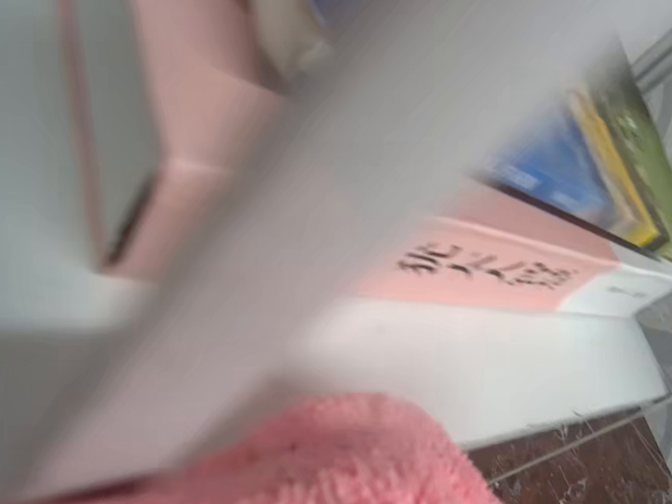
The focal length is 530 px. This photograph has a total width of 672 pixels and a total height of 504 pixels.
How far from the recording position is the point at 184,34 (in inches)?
4.09

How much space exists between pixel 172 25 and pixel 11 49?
1.72 inches

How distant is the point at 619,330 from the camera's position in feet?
0.809

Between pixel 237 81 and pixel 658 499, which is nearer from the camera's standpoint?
pixel 237 81

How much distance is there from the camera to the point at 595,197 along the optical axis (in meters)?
0.157

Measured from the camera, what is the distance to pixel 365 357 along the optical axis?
0.138 metres

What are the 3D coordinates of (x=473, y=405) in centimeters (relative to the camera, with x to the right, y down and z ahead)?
(4.2, 4.4, 15.2)

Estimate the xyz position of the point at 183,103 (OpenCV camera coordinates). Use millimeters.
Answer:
(-24, -22, 96)

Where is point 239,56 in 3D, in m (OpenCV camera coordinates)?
(-0.016, -0.033, 0.108)

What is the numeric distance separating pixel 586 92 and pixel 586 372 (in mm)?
106

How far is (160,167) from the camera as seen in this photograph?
3.60 inches

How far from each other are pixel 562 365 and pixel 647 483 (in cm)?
47.9

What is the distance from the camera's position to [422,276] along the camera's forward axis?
0.151 metres

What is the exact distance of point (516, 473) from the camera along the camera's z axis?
41.2cm

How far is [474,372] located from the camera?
16.1cm

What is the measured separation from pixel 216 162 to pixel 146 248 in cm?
2.2

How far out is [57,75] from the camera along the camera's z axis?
0.128 m

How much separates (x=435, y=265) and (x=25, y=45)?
102 mm
